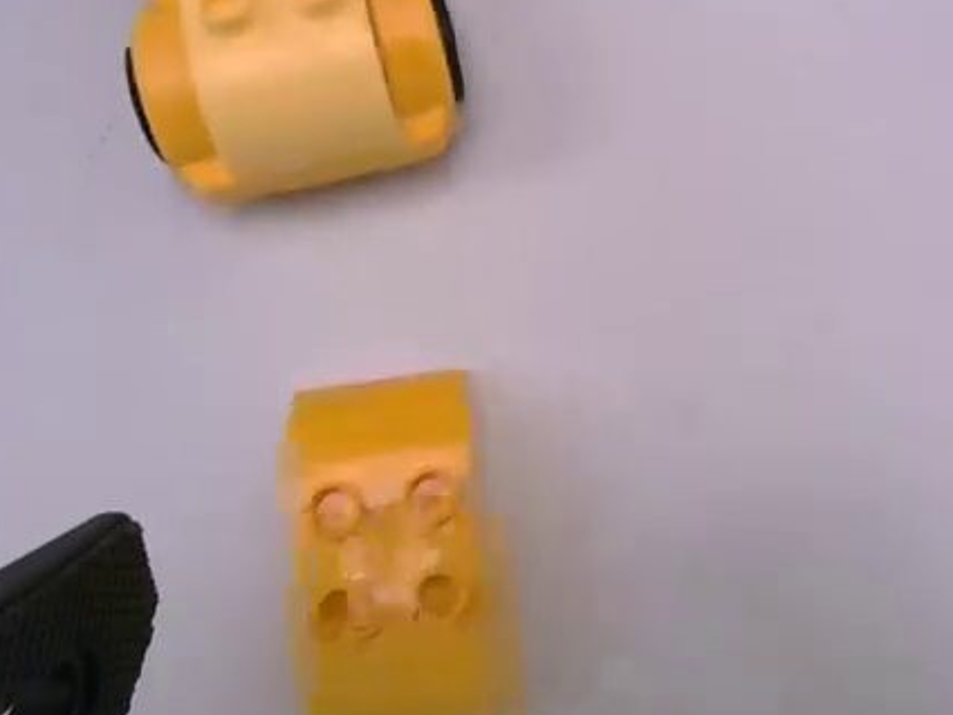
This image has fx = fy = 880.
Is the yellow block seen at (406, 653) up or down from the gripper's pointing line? down
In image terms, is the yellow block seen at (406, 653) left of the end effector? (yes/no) yes
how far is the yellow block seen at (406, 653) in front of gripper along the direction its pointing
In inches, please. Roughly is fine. 1
